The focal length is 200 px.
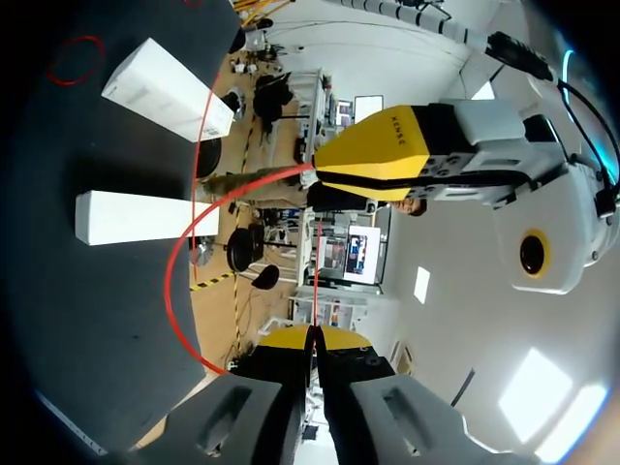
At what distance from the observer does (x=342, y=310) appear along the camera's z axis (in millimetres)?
4447

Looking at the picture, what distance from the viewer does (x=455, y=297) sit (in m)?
2.06

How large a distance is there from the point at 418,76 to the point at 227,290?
384.5 cm

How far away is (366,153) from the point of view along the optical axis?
0.242 feet

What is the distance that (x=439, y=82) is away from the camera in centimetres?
202.2

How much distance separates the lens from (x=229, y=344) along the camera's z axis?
193.2 cm

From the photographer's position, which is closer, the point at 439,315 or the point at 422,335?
the point at 439,315

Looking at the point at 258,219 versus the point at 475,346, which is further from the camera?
the point at 258,219

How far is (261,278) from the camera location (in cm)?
140.0

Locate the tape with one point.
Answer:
[166, 290]

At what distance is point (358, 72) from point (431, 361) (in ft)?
14.41

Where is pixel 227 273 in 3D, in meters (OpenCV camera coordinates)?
(-0.893, 0.368, 1.917)

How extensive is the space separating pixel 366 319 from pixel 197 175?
4.61 meters

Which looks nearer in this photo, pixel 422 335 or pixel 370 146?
pixel 370 146

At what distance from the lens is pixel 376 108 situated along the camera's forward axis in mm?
1990

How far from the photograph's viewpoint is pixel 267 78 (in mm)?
1404

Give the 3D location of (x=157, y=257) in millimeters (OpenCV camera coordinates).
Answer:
(-329, 41, 331)

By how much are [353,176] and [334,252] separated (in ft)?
7.31
